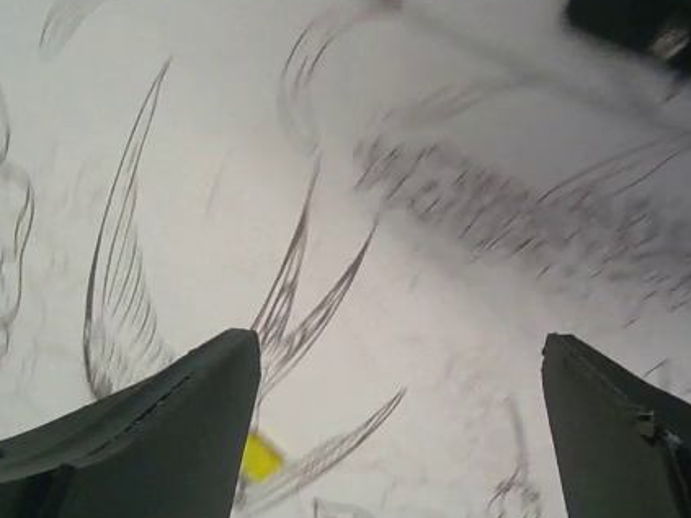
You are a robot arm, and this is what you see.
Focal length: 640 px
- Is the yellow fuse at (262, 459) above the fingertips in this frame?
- No.
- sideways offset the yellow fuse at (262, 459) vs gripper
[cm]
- It's 4.9 centimetres left.
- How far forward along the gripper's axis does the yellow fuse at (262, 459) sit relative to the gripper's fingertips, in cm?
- Approximately 1.5 centimetres.
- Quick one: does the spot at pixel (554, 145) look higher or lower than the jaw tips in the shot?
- The spot at pixel (554, 145) is higher in the shot.
